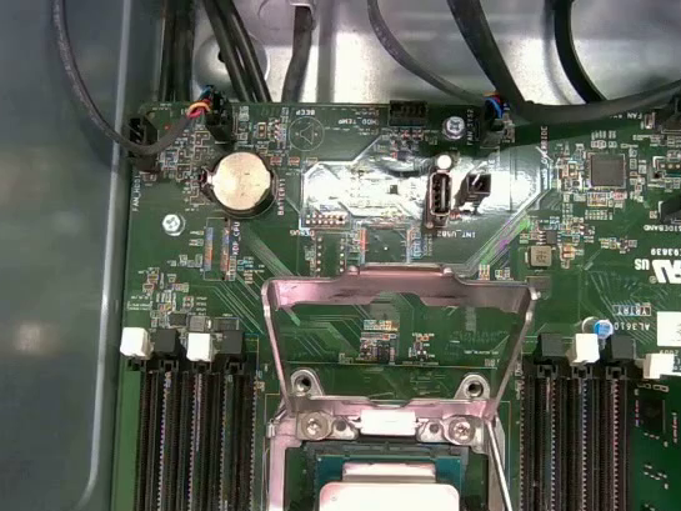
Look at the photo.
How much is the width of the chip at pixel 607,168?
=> 1.1 centimetres.
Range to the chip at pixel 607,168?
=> 16.5 centimetres.
